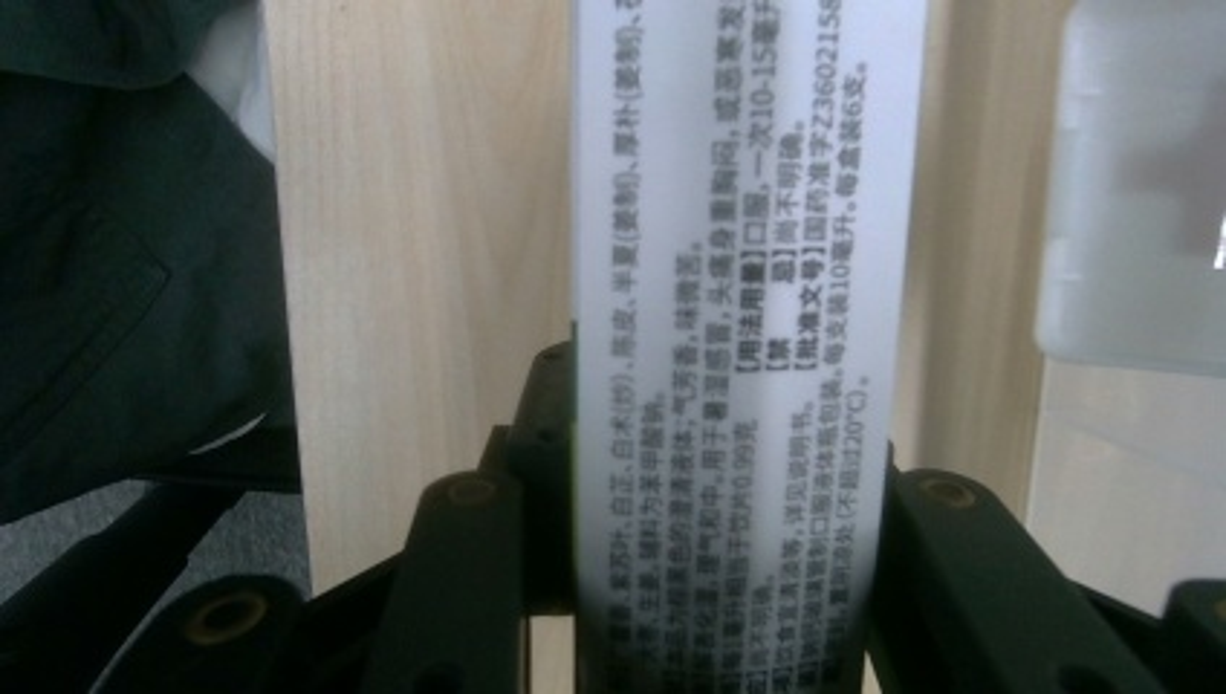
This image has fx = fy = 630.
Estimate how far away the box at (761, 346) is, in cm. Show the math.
Physical size ≈ 3.2 cm
Endpoints: (573, 346), (894, 346)
Size in pixels = 894 - 573 = 321 px
Distance = focal length * physical size / size in pixels = 630 * 3.2 / 321 = 6.3 cm
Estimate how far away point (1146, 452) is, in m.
0.196
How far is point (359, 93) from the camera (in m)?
0.167
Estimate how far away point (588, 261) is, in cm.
6.1
